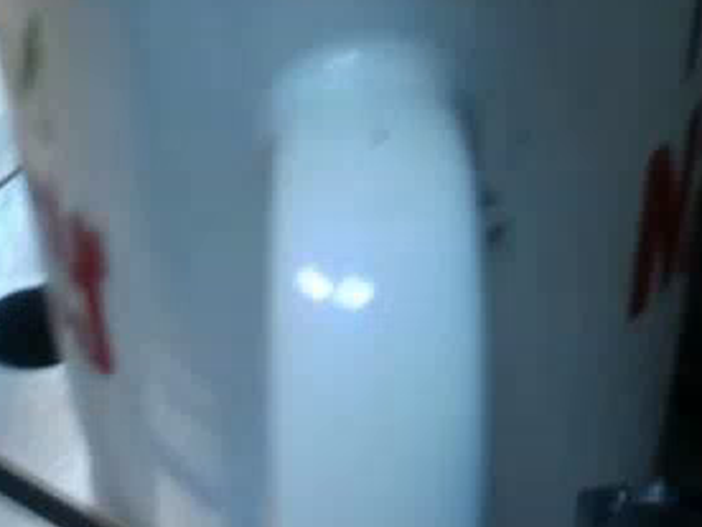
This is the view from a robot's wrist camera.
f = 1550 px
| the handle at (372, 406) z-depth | 0.115 meters |
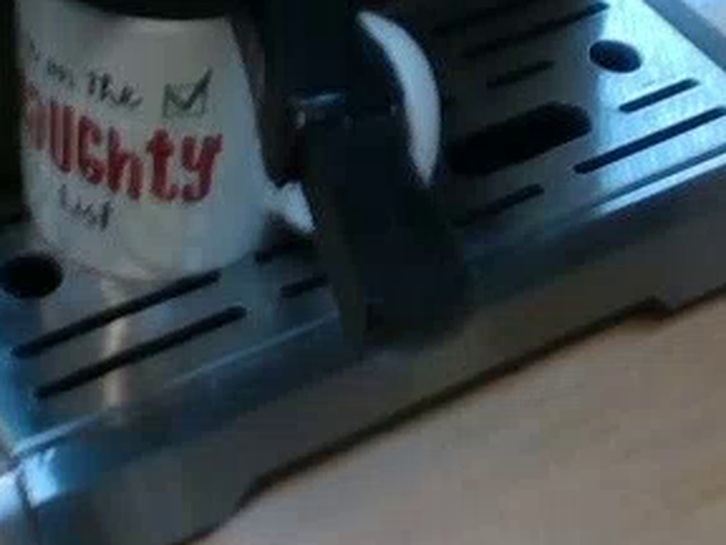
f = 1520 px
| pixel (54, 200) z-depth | 0.424 meters |
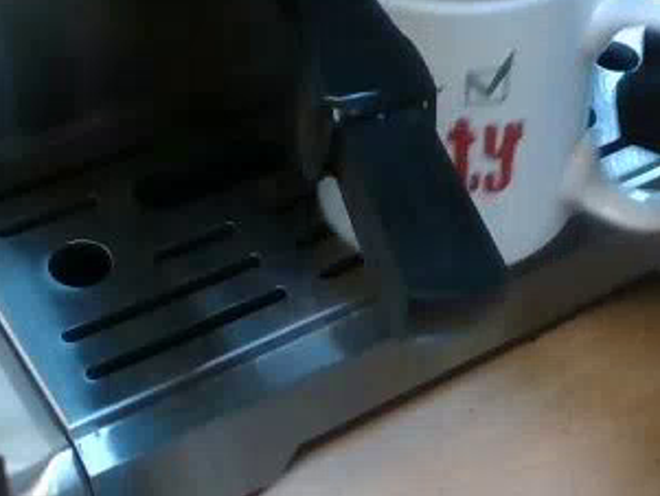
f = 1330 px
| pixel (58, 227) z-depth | 0.417 meters |
